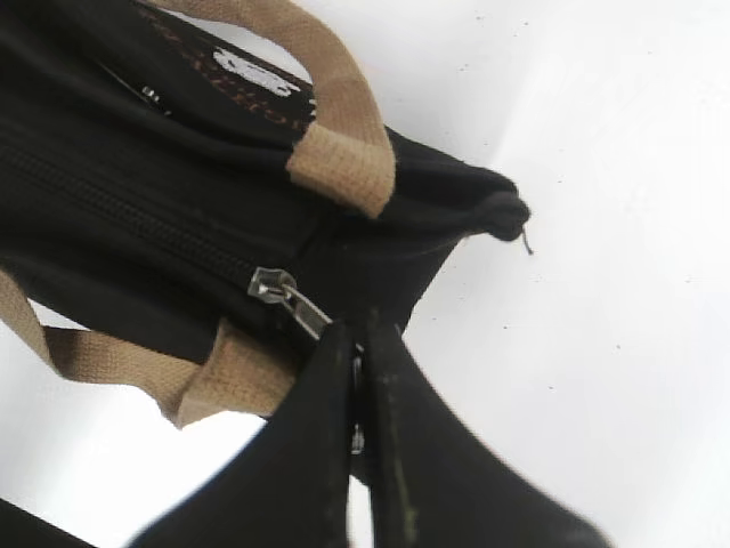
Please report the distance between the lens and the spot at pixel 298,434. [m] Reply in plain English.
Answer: From where the picture was taken, the spot at pixel 298,434 is about 0.078 metres away.
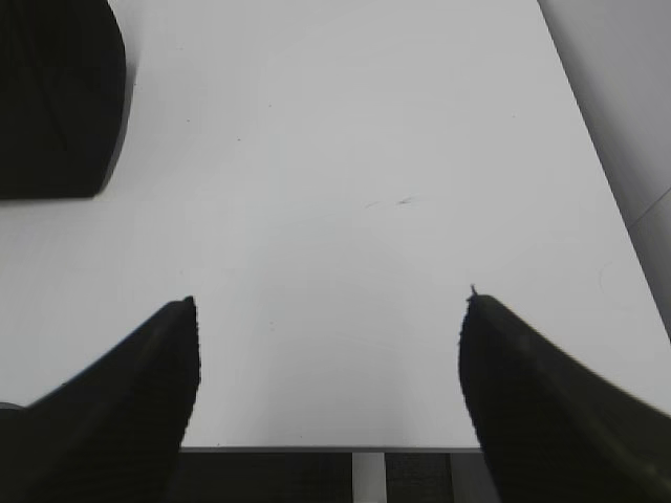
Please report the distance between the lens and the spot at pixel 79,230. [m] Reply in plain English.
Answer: From where the picture was taken, the spot at pixel 79,230 is about 0.359 metres away.
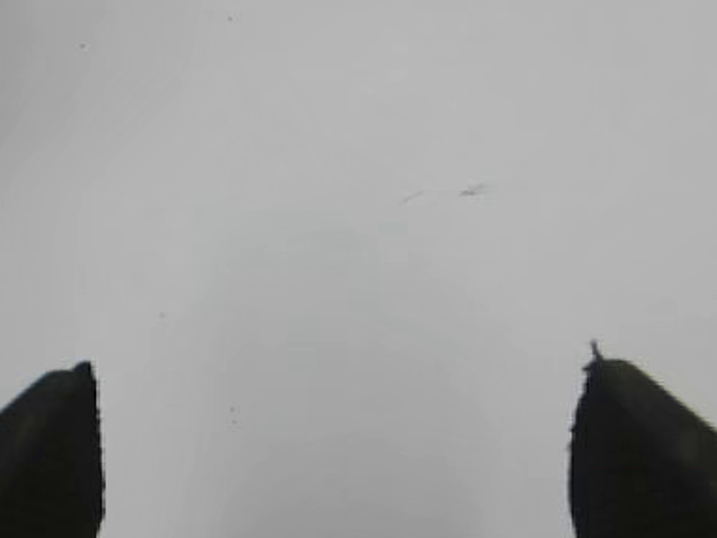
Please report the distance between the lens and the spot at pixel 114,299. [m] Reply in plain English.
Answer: From where the picture was taken, the spot at pixel 114,299 is about 0.353 metres away.
